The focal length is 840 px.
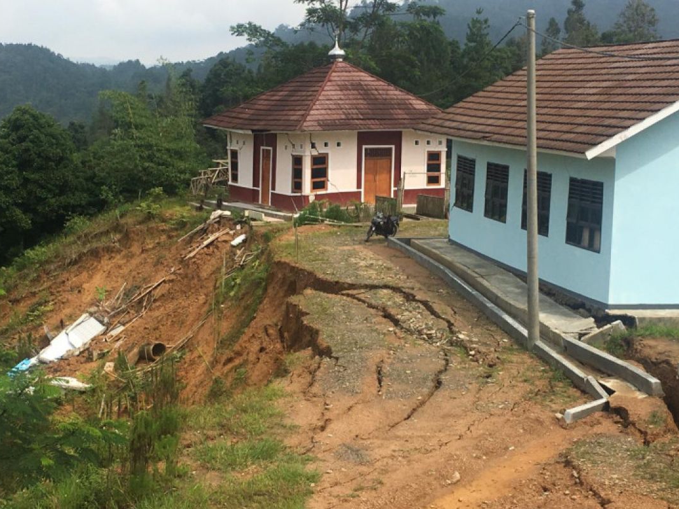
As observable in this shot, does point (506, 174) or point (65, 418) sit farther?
point (506, 174)

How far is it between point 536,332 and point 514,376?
125 centimetres

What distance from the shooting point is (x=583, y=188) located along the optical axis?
1499cm

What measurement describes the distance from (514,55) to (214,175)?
1131 inches

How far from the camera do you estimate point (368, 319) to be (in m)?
15.2

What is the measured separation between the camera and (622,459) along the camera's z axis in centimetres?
919

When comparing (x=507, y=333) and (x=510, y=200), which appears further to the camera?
(x=510, y=200)

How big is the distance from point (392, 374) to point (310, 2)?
40802 millimetres

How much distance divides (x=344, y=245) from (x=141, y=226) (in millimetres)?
8498

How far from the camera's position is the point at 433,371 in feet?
41.1

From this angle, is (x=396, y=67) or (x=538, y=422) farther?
(x=396, y=67)

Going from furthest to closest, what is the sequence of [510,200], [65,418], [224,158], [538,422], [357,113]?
[224,158] → [357,113] → [510,200] → [65,418] → [538,422]

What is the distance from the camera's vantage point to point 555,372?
39.9 feet

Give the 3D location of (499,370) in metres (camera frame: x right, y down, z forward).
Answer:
(2.36, 1.71, 12.42)

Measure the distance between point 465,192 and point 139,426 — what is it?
489 inches

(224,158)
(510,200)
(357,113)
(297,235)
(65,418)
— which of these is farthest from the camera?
(224,158)

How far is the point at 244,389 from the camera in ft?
45.0

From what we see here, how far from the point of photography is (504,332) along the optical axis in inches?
564

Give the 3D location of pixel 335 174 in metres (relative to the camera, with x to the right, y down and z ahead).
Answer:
(-0.12, -2.62, 27.66)

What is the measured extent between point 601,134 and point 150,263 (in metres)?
15.2

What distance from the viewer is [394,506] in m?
8.29

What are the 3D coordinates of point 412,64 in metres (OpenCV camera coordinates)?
(4.27, -11.17, 49.64)

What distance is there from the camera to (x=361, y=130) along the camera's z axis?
89.1 feet
